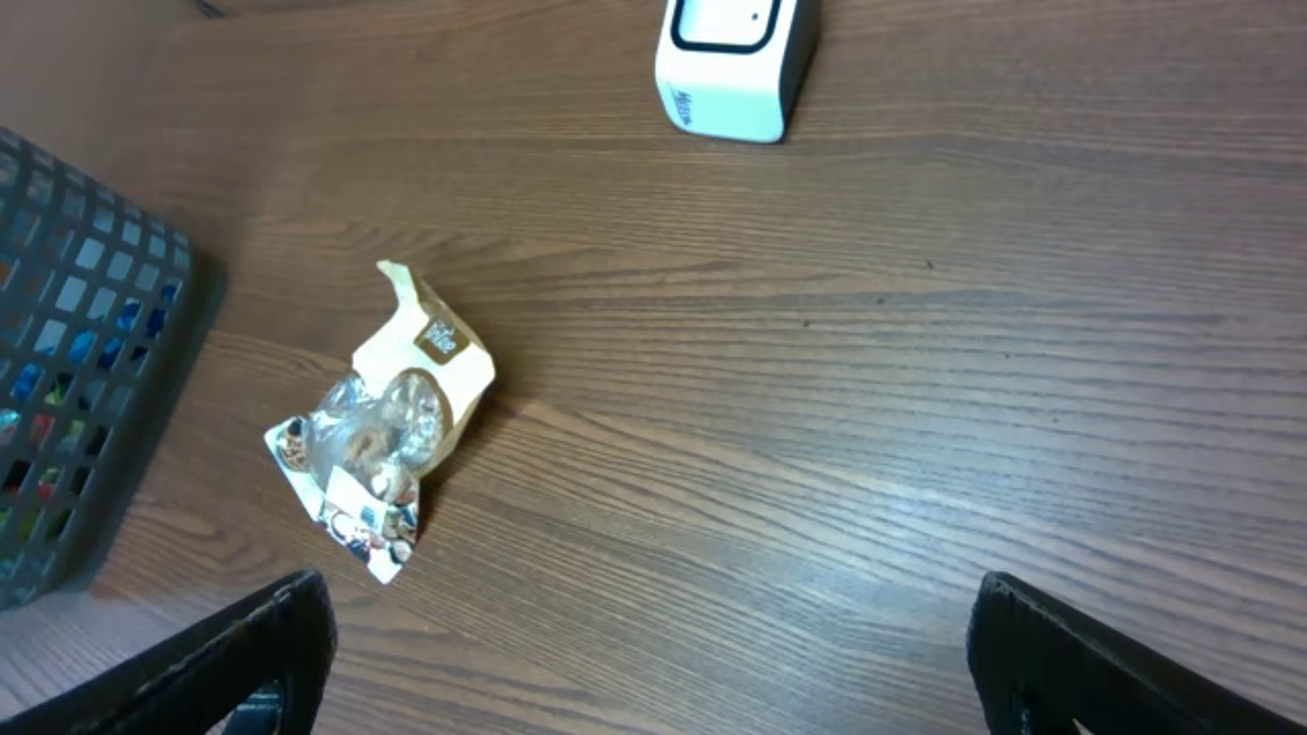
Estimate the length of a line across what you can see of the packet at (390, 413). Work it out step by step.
True size ≈ 17.7 cm
Edge pixels: (319, 523), (455, 316)
Apparent size = √((455 − 319)² + (523 − 316)²) = 248 px
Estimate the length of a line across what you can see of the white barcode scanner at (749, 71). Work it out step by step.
True size ≈ 10.1 cm
Edge pixels: (656, 71), (805, 71)
Apparent size = 805 − 656 = 149 px
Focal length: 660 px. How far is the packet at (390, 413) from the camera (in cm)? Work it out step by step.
Depth = focal length × true size / apparent size = 660 × 17.7 / 248 = 47.1 cm
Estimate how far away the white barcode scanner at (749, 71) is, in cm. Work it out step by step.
Depth = focal length × true size / apparent size = 660 × 10.1 / 149 = 44.7 cm
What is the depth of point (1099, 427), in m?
0.338
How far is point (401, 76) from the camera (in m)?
0.639
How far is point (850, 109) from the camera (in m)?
0.446
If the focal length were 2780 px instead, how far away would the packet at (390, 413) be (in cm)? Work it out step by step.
Depth = focal length × true size / apparent size = 2780 × 17.7 / 248 = 198.4 cm
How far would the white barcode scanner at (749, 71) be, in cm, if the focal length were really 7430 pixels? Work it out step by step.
Depth = focal length × true size / apparent size = 7430 × 10.1 / 149 = 503.6 cm
